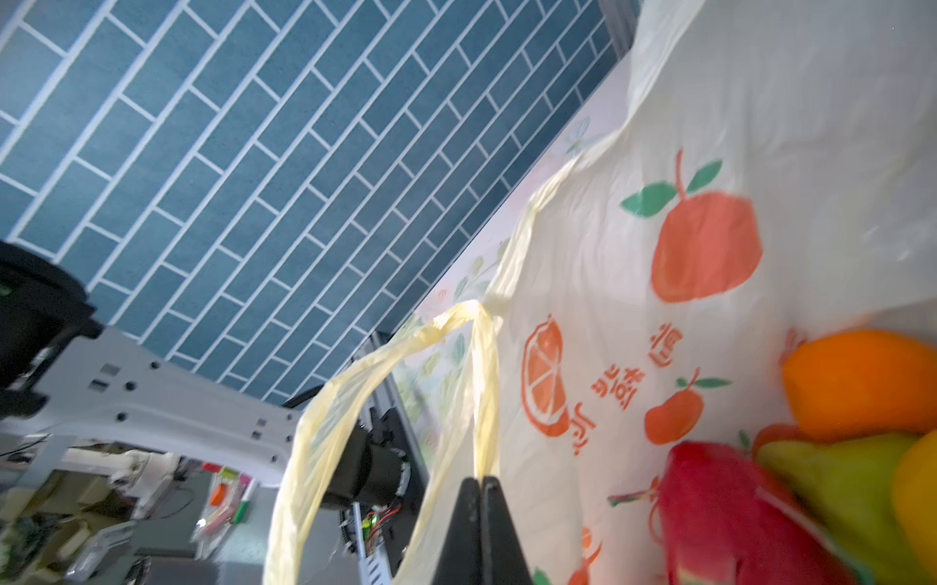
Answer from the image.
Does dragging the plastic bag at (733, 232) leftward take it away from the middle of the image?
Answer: No.
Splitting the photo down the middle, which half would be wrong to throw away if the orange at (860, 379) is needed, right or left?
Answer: Right.
